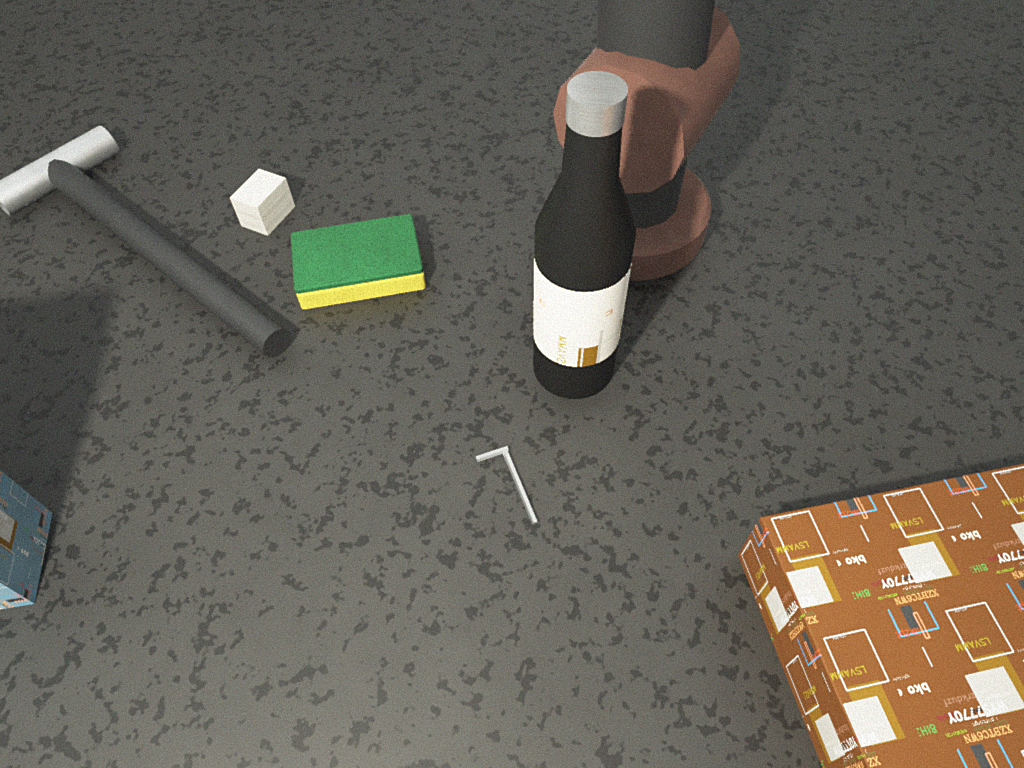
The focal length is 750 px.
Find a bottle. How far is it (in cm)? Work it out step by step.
Location: (584, 245)
Opposite edges: (535, 233), (635, 236)
Span in pixels = √((635 - 535)² + (236 - 233)²) = 100 px
Actual span ≈ 5.8 cm
Distance = focal length × actual span / span in pixels = 750 × 5.8 / 100 = 43.5 cm
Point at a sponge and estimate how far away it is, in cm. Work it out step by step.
Location: (356, 261)
Opposite edges: (293, 271), (418, 250)
Span in pixels = √((418 - 293)² + (271 - 250)²) = 127 px
Actual span ≈ 9.8 cm
Distance = focal length × actual span / span in pixels = 750 × 9.8 / 127 = 57.9 cm
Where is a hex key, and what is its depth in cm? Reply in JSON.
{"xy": [515, 478], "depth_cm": 50.4}
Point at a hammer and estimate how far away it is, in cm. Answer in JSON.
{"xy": [137, 234], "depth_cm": 61.2}
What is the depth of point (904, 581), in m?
0.405
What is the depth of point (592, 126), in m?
0.372
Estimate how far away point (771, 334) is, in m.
0.575
